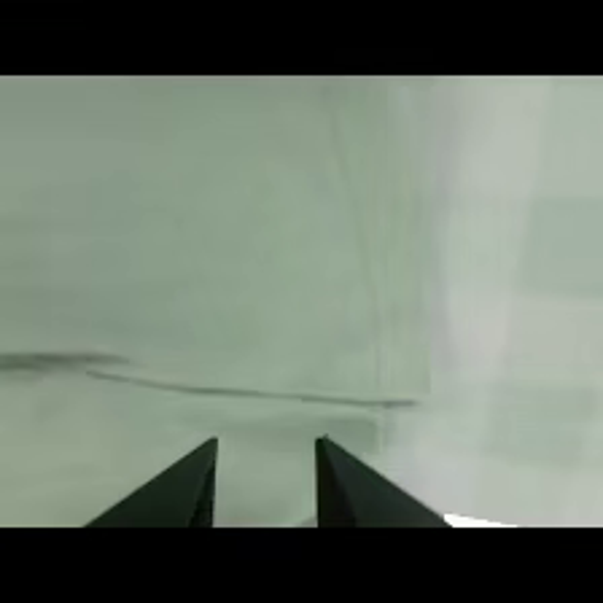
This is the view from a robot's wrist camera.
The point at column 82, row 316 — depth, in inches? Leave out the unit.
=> 12
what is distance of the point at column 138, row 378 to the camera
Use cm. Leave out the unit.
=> 31
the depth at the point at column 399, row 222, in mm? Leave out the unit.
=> 251
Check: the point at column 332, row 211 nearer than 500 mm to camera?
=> Yes.
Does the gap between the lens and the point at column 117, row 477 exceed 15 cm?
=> Yes.
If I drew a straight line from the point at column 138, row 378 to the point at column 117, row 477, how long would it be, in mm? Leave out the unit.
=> 66
